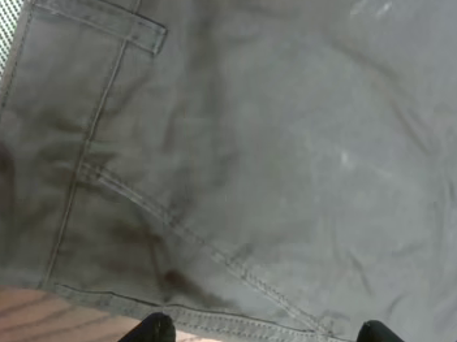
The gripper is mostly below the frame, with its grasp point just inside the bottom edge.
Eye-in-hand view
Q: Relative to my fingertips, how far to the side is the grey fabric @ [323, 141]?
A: right: 0.028 m
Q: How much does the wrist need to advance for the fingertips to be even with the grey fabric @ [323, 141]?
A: 0.128 m
